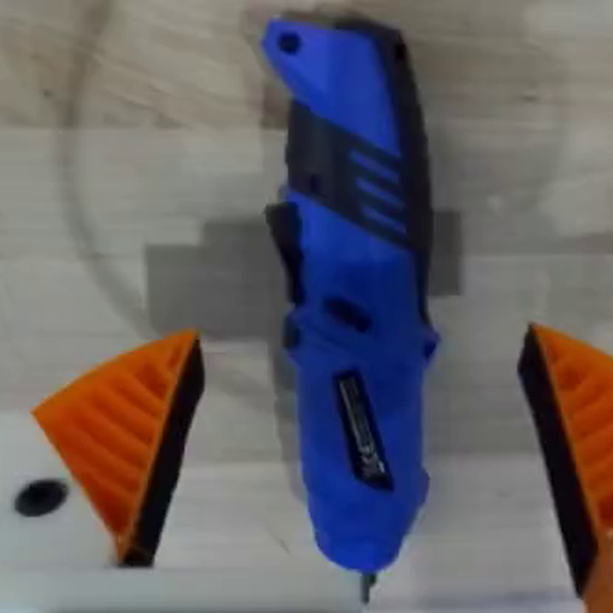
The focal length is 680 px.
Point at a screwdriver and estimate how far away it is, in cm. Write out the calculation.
Position in the image: (359, 220)
Endpoints: (289, 298), (427, 294)
Apparent size = √((427 − 289)² + (298 − 294)²) = 138 px
Physical size ≈ 4.7 cm
Distance = focal length × physical size ÷ apparent size = 680 × 4.7 ÷ 138 = 23.2 cm
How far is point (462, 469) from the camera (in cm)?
29.7
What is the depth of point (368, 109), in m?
0.201
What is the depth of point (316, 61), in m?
0.196
